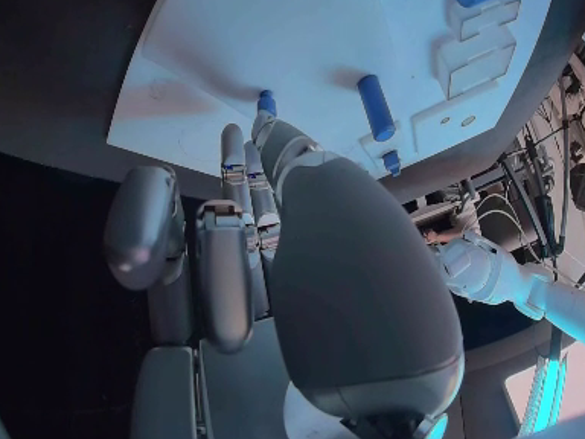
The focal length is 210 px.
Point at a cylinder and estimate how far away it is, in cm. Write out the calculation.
Pixel: (374, 101)
Opposite edges: (365, 76), (386, 138)
Apparent span = √((386 − 365)² + (138 − 76)²) = 65 px
True span ≈ 4.0 cm
Depth = focal length × true span ÷ apparent span = 210 × 4.0 ÷ 65 = 12.9 cm
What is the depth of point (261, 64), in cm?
12.0
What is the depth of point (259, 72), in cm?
12.5
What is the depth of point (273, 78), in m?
0.13
